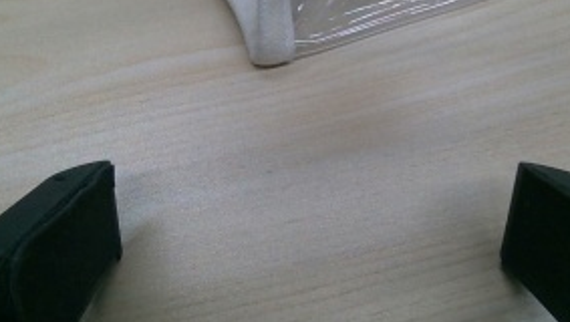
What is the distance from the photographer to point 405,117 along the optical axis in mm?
120

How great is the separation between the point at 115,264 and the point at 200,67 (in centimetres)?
5.9

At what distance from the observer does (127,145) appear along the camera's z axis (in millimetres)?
115

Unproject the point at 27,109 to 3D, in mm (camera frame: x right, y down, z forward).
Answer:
(-72, -14, 119)

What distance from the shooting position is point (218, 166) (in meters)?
0.113

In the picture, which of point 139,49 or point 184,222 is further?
point 139,49

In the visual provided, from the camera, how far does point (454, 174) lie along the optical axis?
11.3 cm

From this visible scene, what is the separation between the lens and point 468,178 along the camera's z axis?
11.2cm

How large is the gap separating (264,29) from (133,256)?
0.072m

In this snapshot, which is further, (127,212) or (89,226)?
(127,212)

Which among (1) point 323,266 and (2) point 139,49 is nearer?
(1) point 323,266

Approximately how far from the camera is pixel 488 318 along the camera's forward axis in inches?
3.85

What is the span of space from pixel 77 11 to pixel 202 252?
8.8cm

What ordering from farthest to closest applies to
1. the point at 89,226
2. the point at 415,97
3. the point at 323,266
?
the point at 415,97
the point at 323,266
the point at 89,226

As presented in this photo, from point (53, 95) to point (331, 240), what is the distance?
0.087 m

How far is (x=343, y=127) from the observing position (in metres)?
0.118

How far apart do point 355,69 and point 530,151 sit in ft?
0.168

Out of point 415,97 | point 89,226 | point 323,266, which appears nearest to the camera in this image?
point 89,226

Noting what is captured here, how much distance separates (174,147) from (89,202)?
39 mm

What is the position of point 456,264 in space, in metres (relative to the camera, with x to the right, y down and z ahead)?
(0.040, 0.024, 0.103)

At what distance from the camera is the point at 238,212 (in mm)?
107

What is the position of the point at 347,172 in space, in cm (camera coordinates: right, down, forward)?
(1.6, 0.3, 11.2)

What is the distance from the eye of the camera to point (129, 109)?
119 millimetres
